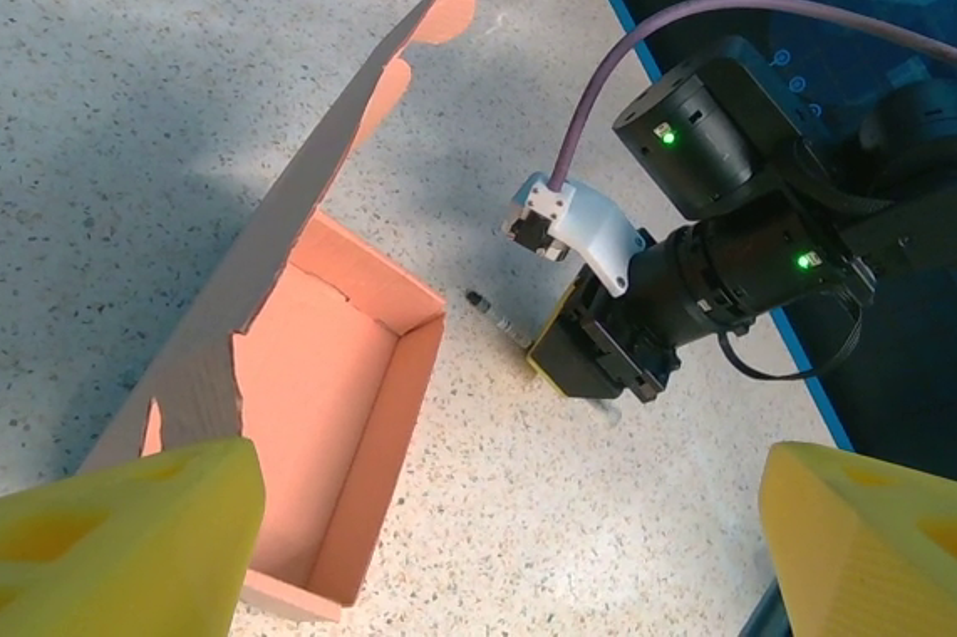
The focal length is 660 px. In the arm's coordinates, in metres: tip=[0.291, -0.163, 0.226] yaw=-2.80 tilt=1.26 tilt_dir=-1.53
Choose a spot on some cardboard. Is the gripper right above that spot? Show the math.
Cardboard: pixel (302, 352)
Going straight down, the gripper lands at: (86, 620)
Offset right in the image ≈ 0.053 m
Offset up in the image ≈ 0.119 m
Image right, in the arm's axes = (cos(yaw), sin(yaw)) = (cos(-2.80), sin(-2.80)) = (-0.942, -0.335)
Image up, in the arm's axes = (-sin(yaw), cos(yaw)) = (0.335, -0.942)
Move = offset right × image right + offset up × image up = 0.053 × (-0.942, -0.335) + 0.119 × (0.335, -0.942) = (-0.010, -0.130) m
Target = tip + move = (0.291, -0.163) + (-0.010, -0.130) = (0.281, -0.293) m
Distance to move = √((-0.010)² + (-0.130)²) = 0.130 m
Lined up (within 0.02 m)? 0.130 ≥ 0.02, so no
